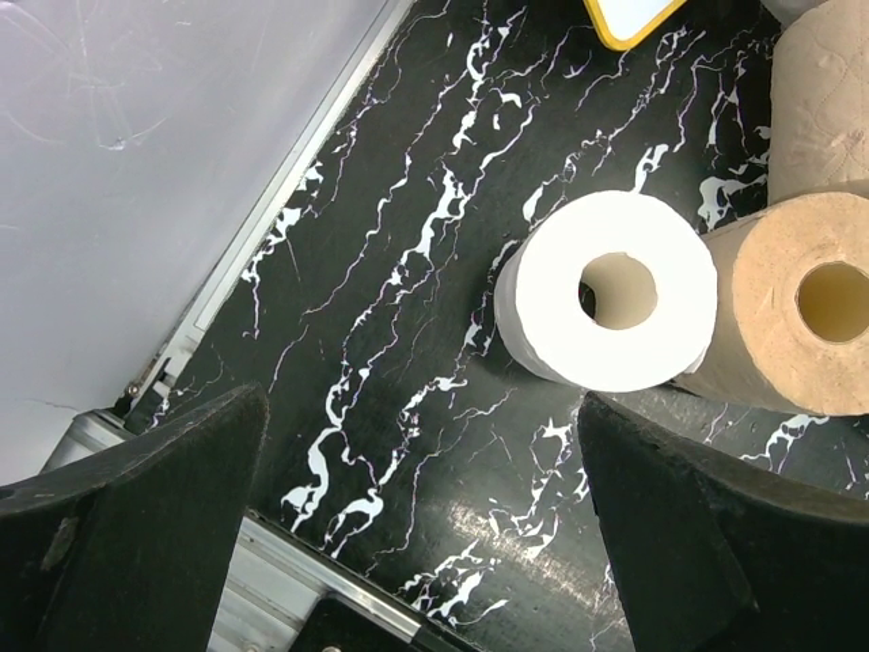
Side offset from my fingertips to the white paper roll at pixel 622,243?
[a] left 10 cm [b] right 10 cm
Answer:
b
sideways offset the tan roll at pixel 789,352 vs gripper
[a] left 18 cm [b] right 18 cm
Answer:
b
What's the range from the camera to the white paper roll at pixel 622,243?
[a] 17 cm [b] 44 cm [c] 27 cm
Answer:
c
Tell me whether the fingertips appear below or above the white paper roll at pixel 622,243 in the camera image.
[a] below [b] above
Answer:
a
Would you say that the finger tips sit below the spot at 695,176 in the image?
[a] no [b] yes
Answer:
b
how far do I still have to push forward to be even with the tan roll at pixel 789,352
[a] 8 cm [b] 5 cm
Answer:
a
